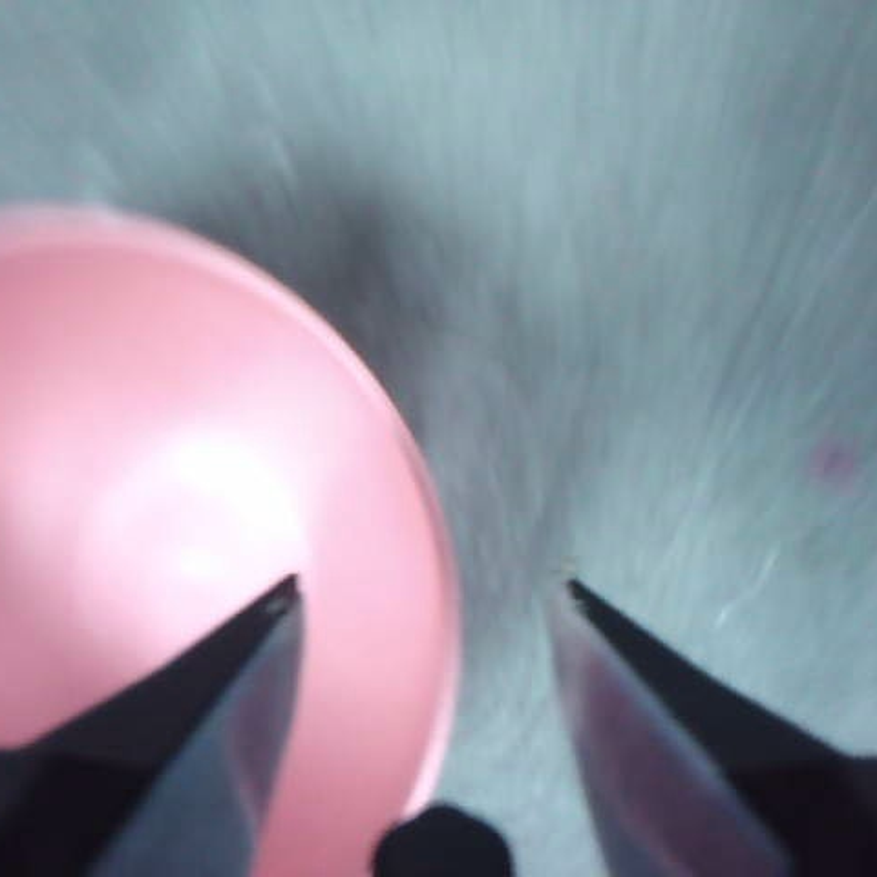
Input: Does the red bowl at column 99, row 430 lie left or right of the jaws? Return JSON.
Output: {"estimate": "left"}
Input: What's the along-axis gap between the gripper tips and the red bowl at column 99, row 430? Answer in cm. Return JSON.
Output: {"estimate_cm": 8.4}
